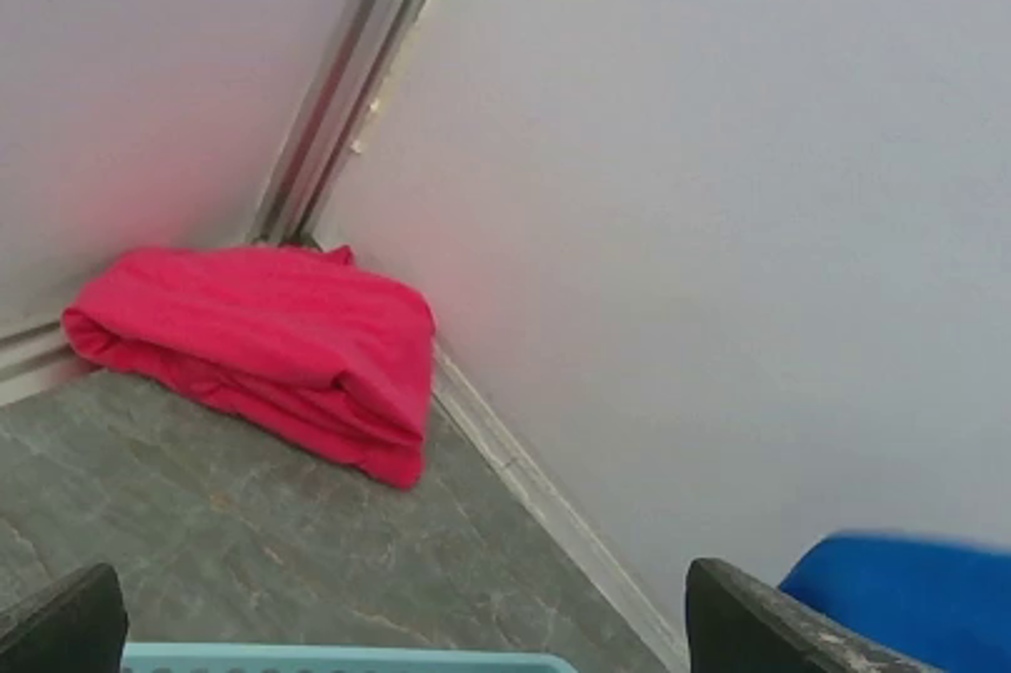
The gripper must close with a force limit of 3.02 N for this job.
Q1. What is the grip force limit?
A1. 3.02 N

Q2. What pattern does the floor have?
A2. Marbled

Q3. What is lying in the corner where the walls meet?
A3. It is a folded, bright pinkish-red cloth.

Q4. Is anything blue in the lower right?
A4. Yes, a blue object.

